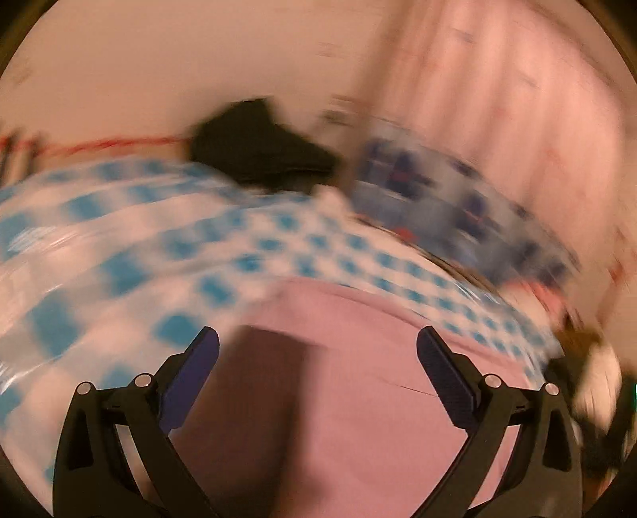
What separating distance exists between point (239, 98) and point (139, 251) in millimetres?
733

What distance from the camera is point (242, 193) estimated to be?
2.187 ft

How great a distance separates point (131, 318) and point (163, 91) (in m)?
0.528

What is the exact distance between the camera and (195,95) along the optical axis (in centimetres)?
50.7

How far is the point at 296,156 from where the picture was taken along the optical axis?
74.5cm

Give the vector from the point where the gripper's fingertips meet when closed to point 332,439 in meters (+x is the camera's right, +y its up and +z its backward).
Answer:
(0.013, -0.111, -0.029)

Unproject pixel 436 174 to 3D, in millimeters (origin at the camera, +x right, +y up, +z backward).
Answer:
(528, 372, -940)

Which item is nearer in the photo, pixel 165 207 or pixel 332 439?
pixel 332 439

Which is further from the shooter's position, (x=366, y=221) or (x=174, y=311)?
(x=366, y=221)

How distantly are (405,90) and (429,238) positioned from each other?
0.674 meters

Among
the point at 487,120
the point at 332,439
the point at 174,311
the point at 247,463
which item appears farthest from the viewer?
the point at 487,120

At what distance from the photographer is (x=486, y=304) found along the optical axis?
2.359 feet

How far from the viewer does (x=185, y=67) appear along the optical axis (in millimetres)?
412

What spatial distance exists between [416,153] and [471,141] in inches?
11.58

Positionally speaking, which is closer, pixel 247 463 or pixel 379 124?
pixel 247 463

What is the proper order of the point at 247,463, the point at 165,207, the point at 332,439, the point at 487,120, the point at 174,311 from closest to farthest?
the point at 247,463 → the point at 332,439 → the point at 174,311 → the point at 165,207 → the point at 487,120

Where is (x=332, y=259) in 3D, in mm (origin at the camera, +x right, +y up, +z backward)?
(43, -2, -633)

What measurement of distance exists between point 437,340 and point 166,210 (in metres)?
0.374

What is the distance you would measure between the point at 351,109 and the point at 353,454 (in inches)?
47.98

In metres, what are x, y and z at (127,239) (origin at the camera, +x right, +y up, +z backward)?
(-0.228, 0.024, -0.231)

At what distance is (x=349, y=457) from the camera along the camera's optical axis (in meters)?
0.147

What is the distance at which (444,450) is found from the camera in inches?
6.19

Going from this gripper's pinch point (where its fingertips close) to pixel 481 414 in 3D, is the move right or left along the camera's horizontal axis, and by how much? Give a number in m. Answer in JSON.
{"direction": "right", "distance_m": 0.052}

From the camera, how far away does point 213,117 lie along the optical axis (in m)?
0.579

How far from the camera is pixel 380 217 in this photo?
40.72 inches

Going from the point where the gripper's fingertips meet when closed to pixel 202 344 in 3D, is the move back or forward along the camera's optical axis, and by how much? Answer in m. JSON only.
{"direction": "back", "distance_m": 0.042}

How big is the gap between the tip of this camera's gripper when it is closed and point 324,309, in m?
0.166
